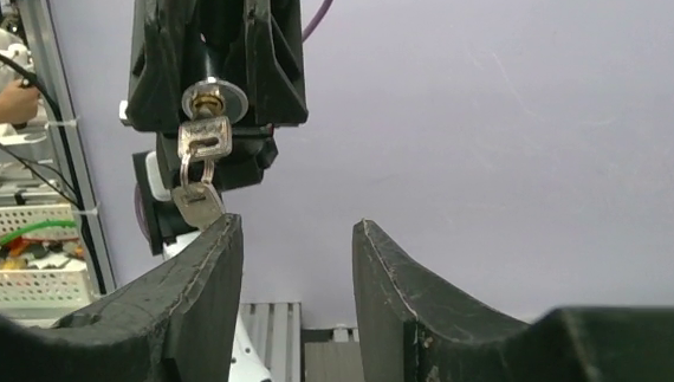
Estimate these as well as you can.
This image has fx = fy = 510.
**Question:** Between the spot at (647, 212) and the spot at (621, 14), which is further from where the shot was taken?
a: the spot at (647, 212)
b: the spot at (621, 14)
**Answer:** a

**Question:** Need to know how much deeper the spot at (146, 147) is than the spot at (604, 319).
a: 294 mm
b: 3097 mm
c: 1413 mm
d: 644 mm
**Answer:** d

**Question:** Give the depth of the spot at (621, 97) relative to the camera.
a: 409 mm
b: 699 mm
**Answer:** b

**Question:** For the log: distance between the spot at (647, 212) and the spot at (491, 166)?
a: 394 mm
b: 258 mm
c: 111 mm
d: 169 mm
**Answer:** b

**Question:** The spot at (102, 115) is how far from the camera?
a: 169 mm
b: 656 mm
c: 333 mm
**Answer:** b

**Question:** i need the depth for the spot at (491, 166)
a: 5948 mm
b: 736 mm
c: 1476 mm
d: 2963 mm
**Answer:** b

